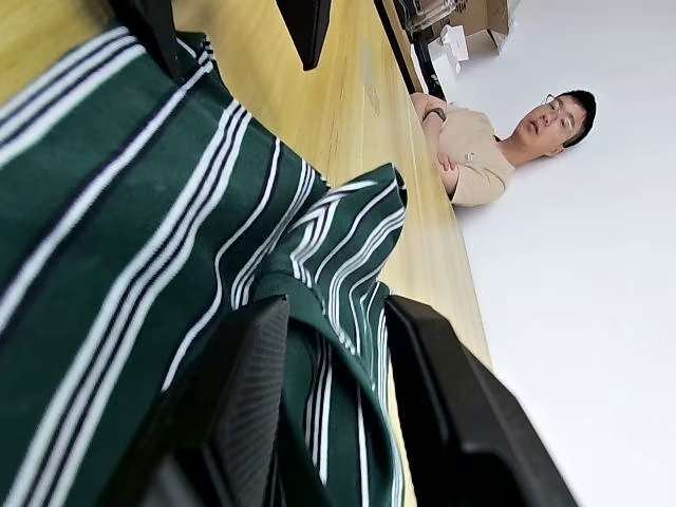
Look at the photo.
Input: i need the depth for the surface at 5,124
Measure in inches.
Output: about 2.8 in
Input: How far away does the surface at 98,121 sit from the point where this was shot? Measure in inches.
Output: about 3.5 in
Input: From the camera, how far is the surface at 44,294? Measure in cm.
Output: about 7.0 cm
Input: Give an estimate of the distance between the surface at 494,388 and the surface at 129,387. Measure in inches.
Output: about 3.3 in
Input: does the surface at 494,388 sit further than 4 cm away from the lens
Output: yes
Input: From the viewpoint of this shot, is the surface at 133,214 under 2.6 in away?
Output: no
